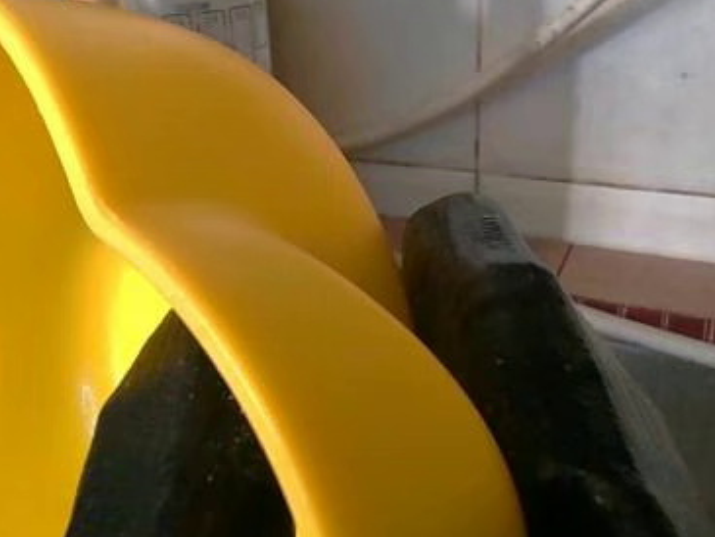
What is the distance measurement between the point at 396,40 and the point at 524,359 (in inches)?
16.65

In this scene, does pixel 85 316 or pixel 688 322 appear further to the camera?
pixel 688 322

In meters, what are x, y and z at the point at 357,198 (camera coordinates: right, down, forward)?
(0.000, -0.009, 0.097)

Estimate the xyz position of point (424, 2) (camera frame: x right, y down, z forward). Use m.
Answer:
(0.039, -0.155, 0.450)

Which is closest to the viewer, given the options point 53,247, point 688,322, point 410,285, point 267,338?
point 267,338

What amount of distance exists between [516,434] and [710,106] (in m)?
0.402

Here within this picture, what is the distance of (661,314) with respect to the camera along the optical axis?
404 mm

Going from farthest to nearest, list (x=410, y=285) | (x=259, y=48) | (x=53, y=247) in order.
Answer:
(x=259, y=48) > (x=53, y=247) > (x=410, y=285)

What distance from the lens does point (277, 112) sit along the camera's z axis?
0.303 feet

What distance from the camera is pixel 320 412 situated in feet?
0.181

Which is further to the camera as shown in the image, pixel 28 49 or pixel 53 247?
pixel 53 247

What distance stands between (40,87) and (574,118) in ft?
1.352

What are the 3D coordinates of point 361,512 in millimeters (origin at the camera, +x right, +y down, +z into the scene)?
(0, 16, 55)

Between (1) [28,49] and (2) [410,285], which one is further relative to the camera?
(2) [410,285]

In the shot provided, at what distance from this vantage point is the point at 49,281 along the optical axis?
0.159 m

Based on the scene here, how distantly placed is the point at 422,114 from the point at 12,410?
35.0cm

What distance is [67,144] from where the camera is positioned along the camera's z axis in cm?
6.4

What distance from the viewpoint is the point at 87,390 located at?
0.164 m

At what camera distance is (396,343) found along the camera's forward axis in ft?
0.203

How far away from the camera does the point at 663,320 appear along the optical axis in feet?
1.314

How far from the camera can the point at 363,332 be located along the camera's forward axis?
61 mm

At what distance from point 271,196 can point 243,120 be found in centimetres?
1.1
